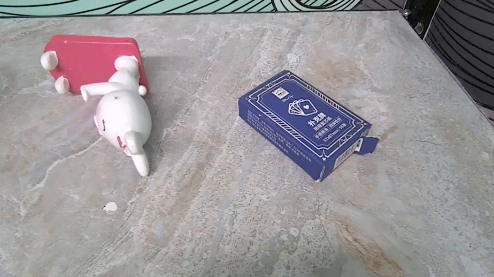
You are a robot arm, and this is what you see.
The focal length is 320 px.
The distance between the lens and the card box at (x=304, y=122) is 25.3 cm.
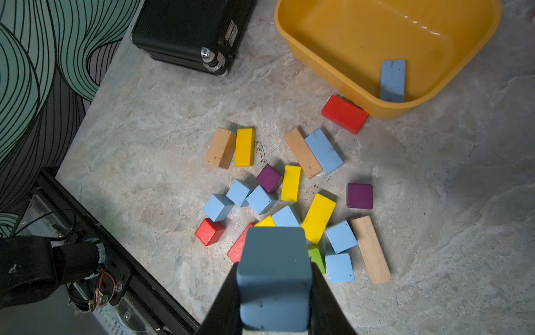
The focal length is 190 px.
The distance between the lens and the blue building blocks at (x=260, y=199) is 27.5 cm.
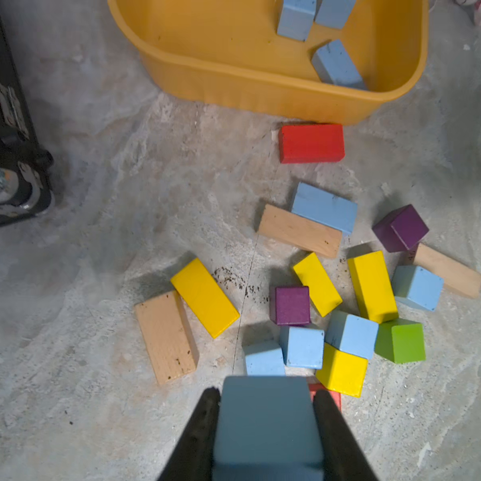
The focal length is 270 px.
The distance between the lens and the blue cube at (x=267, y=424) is 7.9 cm.
